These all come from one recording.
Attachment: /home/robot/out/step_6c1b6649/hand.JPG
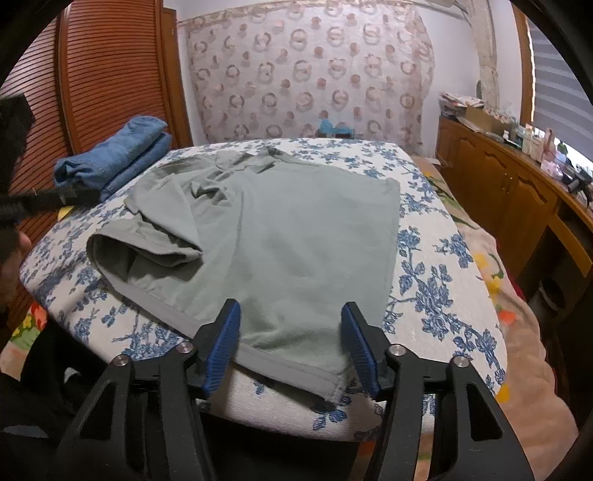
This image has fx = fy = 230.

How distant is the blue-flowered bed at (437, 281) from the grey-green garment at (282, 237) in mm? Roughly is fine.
The grey-green garment at (282, 237) and the blue-flowered bed at (437, 281) sit about 131 mm from each other.
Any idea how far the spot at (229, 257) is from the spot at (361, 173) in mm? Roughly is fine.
The straight-line distance between the spot at (229, 257) and the spot at (361, 173) is 216 mm.
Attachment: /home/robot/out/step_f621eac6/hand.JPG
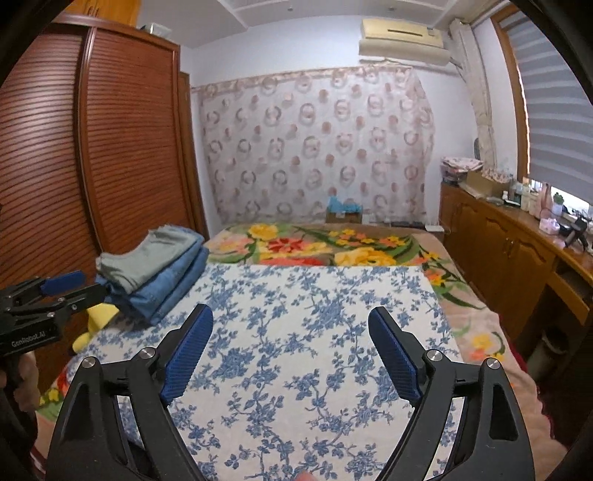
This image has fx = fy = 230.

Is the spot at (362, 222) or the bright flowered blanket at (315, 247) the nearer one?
The spot at (362, 222) and the bright flowered blanket at (315, 247) differ in depth, and the closer of them is the bright flowered blanket at (315, 247).
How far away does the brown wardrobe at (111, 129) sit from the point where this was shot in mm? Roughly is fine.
From the lens, the brown wardrobe at (111, 129) is about 685 mm away.
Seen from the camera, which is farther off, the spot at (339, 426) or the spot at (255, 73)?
Of the spot at (339, 426) and the spot at (255, 73), the one sitting further away is the spot at (255, 73).
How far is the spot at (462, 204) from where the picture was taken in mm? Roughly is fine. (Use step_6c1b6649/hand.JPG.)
The image puts the spot at (462, 204) at a depth of 1339 mm.
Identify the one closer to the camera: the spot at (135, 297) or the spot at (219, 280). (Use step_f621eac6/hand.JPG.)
From the camera's viewpoint, the closer of the spot at (135, 297) and the spot at (219, 280) is the spot at (135, 297).
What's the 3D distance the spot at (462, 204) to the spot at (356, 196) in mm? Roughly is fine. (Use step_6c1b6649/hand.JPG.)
A straight line from the spot at (462, 204) to the spot at (356, 196) would be 1666 mm long.
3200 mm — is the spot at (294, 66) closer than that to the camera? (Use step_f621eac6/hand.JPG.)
Yep.
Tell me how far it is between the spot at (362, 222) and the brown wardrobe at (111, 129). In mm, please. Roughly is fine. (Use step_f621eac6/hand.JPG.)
The real-world distance between the spot at (362, 222) and the brown wardrobe at (111, 129) is approximately 2024 mm.
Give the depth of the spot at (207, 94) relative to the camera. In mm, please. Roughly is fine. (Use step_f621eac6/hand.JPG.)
As far as I can tell, the spot at (207, 94) is 1881 mm from the camera.
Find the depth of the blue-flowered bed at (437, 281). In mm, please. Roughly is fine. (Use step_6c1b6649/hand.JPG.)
The image puts the blue-flowered bed at (437, 281) at a depth of 146 mm.
